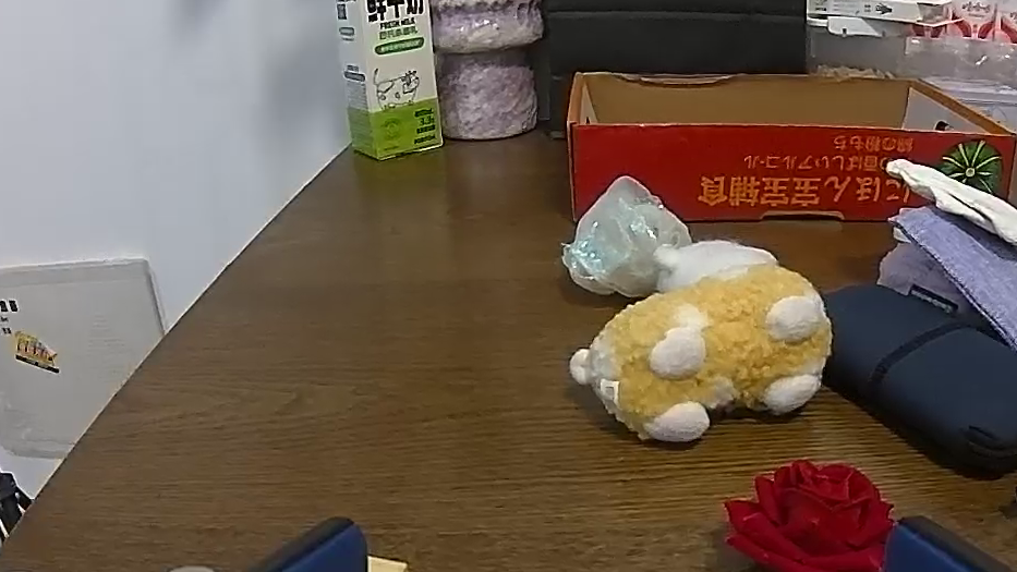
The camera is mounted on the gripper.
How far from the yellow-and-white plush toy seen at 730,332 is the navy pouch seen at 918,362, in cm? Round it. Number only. 9
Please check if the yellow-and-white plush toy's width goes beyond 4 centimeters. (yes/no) yes
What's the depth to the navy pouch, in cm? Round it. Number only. 34
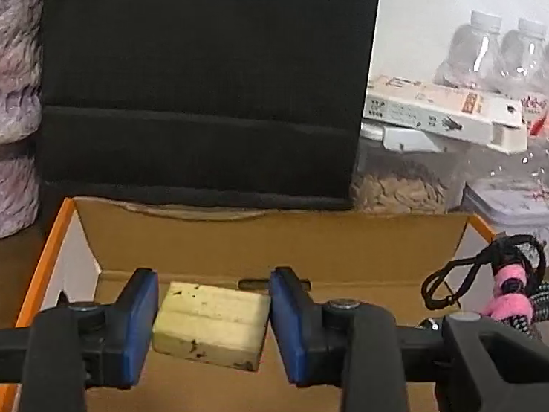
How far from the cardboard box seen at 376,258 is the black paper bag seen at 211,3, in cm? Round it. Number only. 24
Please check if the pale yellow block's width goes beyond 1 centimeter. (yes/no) yes
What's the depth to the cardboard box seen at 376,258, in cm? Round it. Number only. 44
